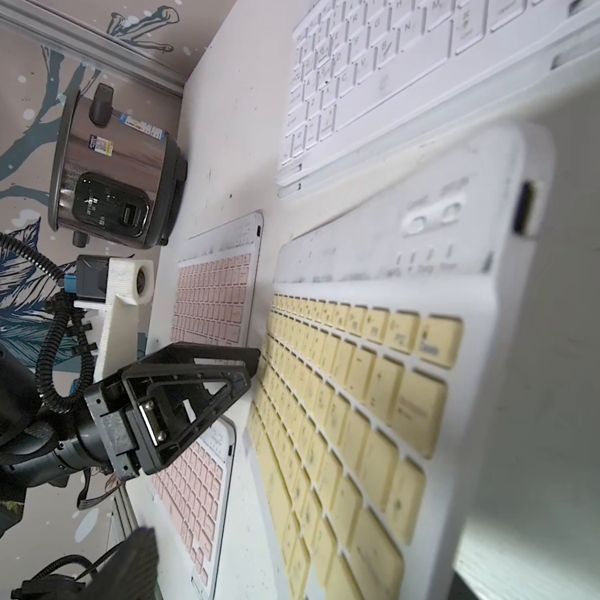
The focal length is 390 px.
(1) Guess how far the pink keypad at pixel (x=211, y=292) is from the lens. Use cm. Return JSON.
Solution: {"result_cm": 43.1}
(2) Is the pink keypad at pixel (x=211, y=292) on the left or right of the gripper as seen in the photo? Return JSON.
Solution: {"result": "left"}
